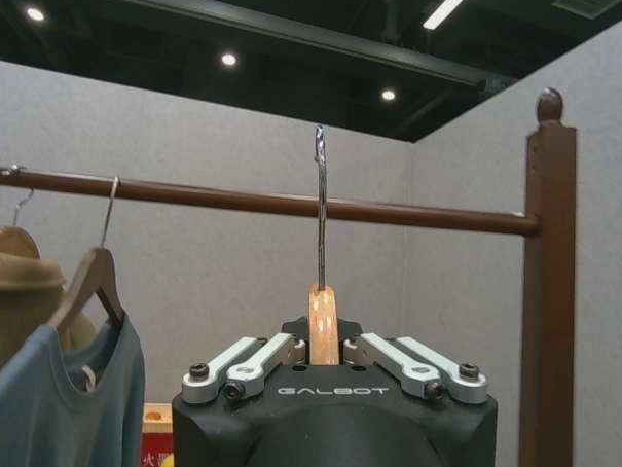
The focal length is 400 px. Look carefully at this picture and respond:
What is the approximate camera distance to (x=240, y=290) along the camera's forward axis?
3.331 ft

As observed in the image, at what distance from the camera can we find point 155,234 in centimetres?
97.6

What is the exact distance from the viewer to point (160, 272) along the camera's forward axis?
0.974 m

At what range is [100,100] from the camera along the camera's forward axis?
3.158ft
